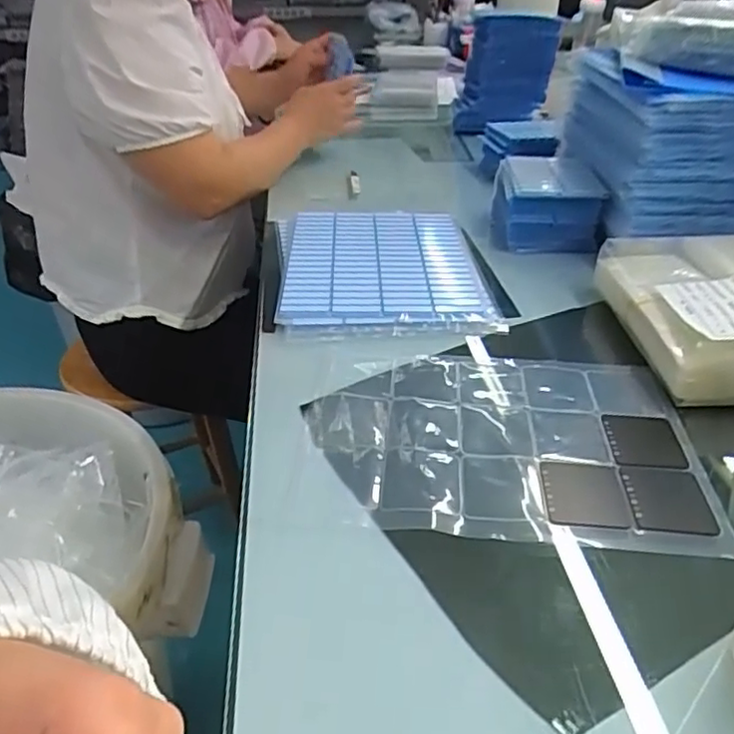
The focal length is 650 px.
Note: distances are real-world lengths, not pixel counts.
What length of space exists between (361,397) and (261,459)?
0.314ft

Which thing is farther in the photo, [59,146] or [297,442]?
[59,146]

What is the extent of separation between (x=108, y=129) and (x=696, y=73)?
624 mm

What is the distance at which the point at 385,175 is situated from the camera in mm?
1132

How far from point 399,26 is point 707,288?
1.612 metres

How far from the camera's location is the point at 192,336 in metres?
0.947

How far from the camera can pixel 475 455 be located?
450 millimetres

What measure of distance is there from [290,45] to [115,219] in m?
1.074

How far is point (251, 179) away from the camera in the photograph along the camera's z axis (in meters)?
0.879

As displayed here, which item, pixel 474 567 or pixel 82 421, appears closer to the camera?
pixel 474 567

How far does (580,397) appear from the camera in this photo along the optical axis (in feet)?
1.658

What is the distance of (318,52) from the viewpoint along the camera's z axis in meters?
1.023

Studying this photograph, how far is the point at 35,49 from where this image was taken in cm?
73.4

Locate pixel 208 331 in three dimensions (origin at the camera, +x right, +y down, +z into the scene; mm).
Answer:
(-232, -52, 950)

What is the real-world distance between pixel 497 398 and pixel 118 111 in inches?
21.20

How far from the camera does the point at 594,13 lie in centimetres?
168.8

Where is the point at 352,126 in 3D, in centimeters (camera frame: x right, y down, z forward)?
(-2.4, -39.2, 105.5)

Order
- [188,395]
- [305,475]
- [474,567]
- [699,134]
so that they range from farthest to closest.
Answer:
[188,395] > [699,134] > [305,475] > [474,567]

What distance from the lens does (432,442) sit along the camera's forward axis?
0.459 metres

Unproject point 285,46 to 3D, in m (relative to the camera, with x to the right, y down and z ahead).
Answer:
(-0.215, -0.850, 1.716)

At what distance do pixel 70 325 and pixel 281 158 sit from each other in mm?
979

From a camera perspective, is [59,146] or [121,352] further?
[121,352]

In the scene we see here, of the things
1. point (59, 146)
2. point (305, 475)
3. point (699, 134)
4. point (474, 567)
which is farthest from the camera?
point (59, 146)
